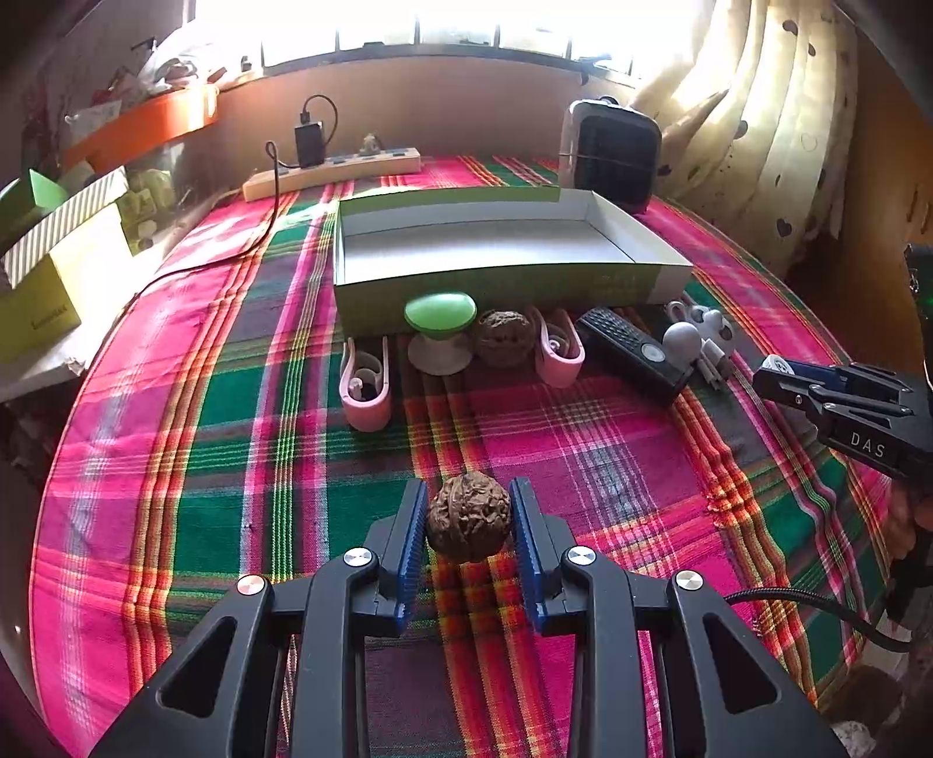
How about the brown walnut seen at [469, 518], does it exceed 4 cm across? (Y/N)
N
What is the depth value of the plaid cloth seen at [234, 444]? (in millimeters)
Close to 143 mm.
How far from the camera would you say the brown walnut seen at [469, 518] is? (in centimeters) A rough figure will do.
That's 10 cm.
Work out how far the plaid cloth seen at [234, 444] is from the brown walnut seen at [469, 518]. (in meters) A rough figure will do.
They're about 0.12 m apart.
